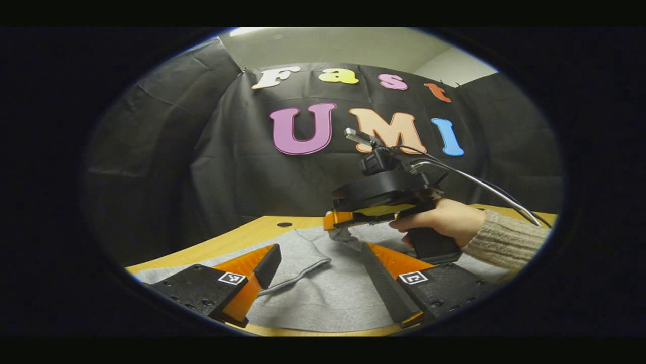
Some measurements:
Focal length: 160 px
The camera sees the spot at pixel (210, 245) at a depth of 0.287 meters.
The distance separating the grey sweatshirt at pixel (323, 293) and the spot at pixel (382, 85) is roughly 0.926 meters.
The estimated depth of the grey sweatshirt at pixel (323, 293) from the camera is 0.149 meters.
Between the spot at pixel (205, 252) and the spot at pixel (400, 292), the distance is 0.356 meters.
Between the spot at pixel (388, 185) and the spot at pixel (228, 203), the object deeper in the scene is the spot at pixel (228, 203).
